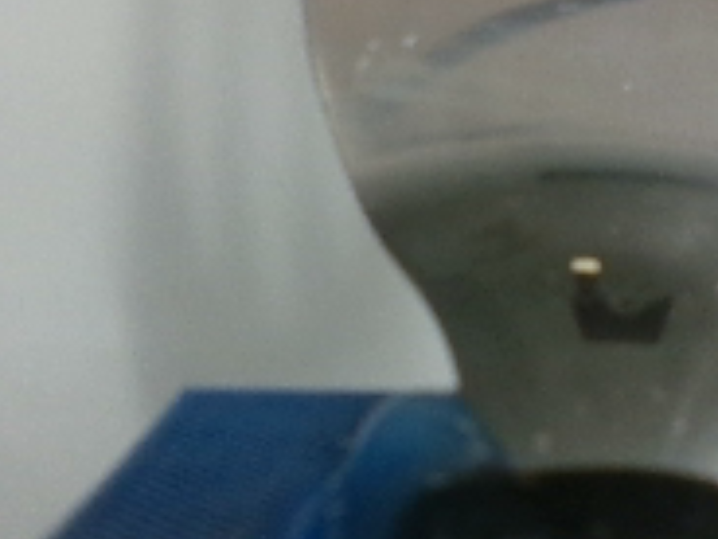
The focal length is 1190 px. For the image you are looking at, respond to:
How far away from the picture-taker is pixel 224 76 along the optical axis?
18.8 centimetres

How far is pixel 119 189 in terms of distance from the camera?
182 mm

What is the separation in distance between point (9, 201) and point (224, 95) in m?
0.035

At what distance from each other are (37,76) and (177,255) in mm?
37

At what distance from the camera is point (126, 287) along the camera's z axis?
17.7 cm

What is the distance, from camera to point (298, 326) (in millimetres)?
173

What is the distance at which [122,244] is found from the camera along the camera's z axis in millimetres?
179

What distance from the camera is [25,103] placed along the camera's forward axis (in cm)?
18.8

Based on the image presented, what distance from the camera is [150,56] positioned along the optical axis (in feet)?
0.622

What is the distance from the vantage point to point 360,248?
17.7 centimetres

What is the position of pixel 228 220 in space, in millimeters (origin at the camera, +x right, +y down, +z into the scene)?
(-19, -7, 180)

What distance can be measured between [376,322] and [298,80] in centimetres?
4.2

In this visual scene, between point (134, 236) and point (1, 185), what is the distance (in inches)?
0.86

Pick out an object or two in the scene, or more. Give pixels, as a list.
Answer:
- spatula blade (595, 56)

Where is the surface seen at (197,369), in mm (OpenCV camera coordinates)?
(-23, 14, 172)
